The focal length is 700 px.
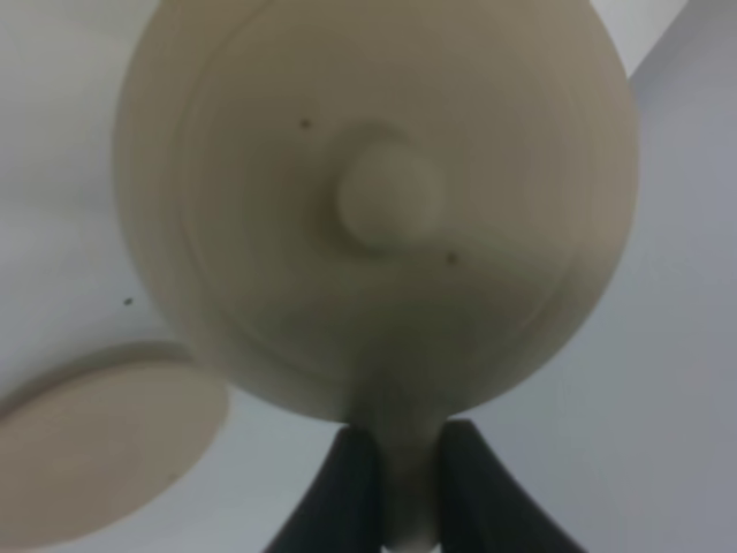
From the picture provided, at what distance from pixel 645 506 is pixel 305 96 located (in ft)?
1.169

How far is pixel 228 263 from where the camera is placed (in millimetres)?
133

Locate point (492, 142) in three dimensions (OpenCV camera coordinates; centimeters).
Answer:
(2.2, -2.5, 13.0)

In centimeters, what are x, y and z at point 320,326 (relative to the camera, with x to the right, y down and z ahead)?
(-1.0, 1.0, 13.6)

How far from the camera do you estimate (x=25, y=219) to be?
0.193m

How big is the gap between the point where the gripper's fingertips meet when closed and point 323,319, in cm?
2.9

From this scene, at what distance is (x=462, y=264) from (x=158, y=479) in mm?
236

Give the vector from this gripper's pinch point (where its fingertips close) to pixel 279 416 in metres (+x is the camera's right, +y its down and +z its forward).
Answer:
(-0.049, 0.041, 0.239)

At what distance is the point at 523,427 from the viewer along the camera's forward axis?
1.452 feet

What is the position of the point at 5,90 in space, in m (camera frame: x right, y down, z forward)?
(-0.086, -0.044, 0.167)

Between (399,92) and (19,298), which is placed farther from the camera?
(19,298)

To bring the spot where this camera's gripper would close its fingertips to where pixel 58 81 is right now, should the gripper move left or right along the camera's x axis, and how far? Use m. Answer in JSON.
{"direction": "left", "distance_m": 0.079}

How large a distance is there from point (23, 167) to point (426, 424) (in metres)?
0.131

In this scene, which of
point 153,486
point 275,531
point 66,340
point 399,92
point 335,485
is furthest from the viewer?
point 275,531

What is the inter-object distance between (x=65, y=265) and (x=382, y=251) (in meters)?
0.122

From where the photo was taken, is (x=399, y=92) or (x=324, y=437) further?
(x=324, y=437)

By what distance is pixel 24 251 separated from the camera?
0.654 feet

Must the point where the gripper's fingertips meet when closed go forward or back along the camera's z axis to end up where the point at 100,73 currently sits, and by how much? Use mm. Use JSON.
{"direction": "forward", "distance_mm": 58}

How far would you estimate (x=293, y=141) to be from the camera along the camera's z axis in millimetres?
128

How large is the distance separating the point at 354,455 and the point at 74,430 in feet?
0.620

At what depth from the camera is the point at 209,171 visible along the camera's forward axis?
129mm

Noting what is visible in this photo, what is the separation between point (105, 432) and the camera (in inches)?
10.63

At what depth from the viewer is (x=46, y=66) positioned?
16.9 cm

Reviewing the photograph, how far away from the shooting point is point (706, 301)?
1.230 ft

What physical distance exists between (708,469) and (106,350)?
12.28 inches

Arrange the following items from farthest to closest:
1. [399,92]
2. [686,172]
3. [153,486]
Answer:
[686,172] > [153,486] > [399,92]

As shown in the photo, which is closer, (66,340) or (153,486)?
(66,340)
